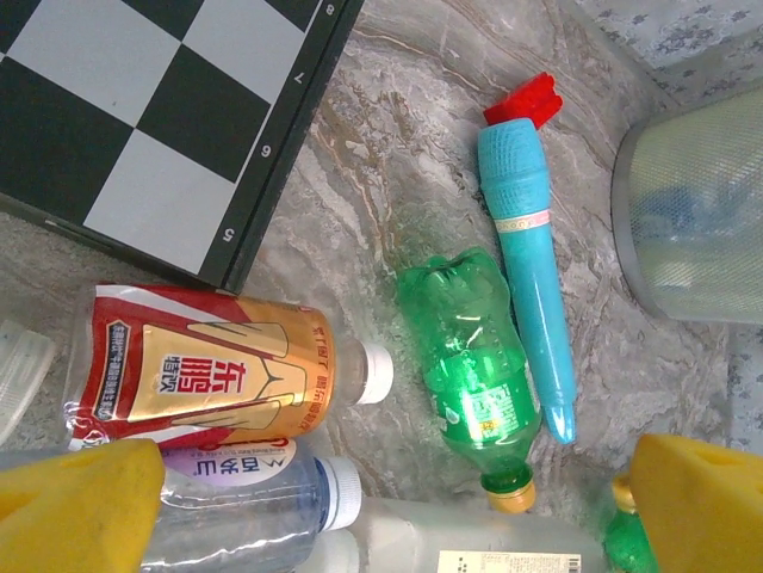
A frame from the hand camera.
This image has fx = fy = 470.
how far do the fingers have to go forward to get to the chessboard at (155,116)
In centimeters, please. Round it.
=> 11 centimeters
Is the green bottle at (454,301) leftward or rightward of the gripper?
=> Right
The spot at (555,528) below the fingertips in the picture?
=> Yes
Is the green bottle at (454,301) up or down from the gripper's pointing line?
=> Down
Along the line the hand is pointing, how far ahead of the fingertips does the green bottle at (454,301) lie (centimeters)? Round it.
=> 15 centimeters
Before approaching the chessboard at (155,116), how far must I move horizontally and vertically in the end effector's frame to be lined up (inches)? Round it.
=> Left: 3 inches and up: 2 inches
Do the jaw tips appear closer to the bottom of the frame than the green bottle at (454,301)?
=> Yes
